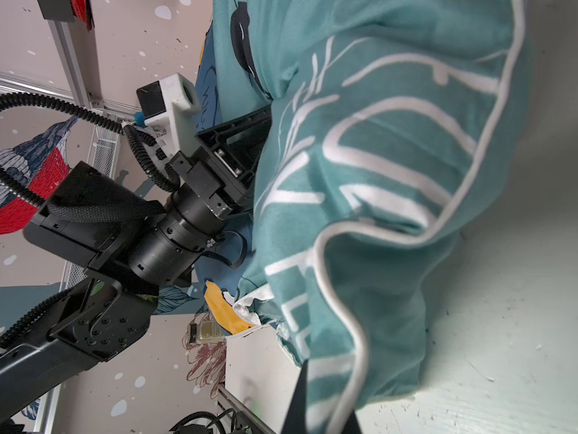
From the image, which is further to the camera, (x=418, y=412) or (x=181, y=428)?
(x=181, y=428)

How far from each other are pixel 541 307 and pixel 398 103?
159 millimetres

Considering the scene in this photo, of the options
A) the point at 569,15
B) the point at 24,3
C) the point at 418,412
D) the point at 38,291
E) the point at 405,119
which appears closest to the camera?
the point at 405,119

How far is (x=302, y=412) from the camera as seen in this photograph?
68 mm

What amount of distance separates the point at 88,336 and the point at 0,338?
78 millimetres

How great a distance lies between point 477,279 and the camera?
180mm

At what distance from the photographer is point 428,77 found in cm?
7.7

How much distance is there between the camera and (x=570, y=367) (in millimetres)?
131

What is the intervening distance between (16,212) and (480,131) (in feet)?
3.18

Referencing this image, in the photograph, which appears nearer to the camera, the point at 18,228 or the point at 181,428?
the point at 181,428

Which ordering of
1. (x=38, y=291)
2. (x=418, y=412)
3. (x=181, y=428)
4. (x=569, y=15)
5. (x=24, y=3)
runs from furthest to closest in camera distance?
(x=38, y=291) → (x=24, y=3) → (x=181, y=428) → (x=418, y=412) → (x=569, y=15)

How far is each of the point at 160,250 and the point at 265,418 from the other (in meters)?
0.39

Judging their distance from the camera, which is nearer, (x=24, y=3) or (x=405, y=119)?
(x=405, y=119)

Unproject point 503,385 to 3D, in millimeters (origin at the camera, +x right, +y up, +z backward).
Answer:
(140, -102, -159)

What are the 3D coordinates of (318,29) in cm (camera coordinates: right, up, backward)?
(1.5, 8.5, -13.2)

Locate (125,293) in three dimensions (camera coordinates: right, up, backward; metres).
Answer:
(-0.145, -0.065, -0.262)

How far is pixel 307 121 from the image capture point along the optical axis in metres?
0.10

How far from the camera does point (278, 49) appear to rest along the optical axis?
0.568 feet

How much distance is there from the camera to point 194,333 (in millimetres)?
681

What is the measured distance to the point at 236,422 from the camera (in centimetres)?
58.7

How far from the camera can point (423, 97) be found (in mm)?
76

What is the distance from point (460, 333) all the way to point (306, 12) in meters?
0.22

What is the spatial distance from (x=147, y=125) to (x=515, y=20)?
278mm
